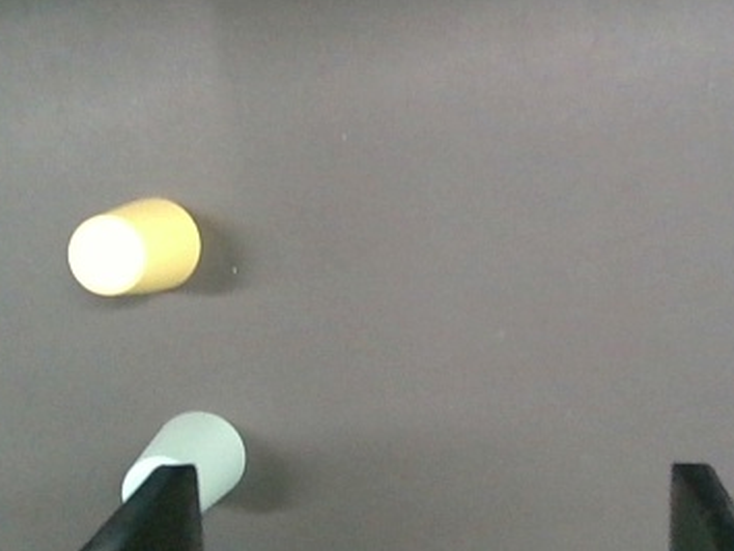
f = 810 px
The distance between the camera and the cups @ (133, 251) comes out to 60.2 centimetres.
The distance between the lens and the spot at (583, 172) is 63.0 centimetres.
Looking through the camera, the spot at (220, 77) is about 66.0 centimetres away.
